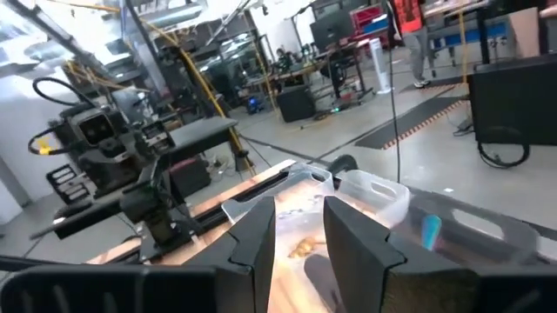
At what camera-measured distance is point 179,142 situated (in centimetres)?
105.2

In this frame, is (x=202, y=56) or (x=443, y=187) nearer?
(x=443, y=187)

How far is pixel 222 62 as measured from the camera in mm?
5216

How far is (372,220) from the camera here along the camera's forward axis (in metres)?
0.083

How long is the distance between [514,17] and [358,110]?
199.6 centimetres

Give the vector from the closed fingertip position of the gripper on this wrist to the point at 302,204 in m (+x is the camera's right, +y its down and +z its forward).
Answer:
(0.045, 0.082, 0.499)

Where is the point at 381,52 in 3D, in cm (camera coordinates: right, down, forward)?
(164.9, -165.5, 440.8)

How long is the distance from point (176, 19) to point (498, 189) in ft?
16.597

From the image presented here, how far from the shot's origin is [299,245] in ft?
1.564

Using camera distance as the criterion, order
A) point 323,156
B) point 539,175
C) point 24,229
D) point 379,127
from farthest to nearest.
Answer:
1. point 24,229
2. point 379,127
3. point 323,156
4. point 539,175

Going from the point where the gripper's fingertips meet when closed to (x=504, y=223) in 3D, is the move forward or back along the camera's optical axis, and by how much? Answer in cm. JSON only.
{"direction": "forward", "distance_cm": 16.9}

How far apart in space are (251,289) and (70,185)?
478 mm

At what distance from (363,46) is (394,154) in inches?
109.84

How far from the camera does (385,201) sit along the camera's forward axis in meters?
0.448

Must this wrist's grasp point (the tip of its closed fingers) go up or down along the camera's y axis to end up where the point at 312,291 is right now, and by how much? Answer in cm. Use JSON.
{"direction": "down", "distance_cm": 16.4}

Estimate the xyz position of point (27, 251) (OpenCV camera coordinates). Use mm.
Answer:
(-2954, 1114, 3315)

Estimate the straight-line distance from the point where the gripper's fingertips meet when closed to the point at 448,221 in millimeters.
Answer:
306

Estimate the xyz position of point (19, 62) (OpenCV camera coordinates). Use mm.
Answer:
(-3975, -1483, 4327)

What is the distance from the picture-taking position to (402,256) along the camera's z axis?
0.062 meters

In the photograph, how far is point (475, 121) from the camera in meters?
2.034

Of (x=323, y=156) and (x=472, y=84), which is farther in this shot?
(x=323, y=156)

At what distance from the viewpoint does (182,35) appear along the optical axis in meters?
4.915

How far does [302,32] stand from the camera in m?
5.024

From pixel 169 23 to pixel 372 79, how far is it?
3597mm

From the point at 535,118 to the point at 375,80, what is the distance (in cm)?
315.0

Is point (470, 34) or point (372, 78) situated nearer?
point (470, 34)

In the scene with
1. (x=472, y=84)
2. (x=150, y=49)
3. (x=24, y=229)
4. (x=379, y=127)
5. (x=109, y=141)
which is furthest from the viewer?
(x=24, y=229)
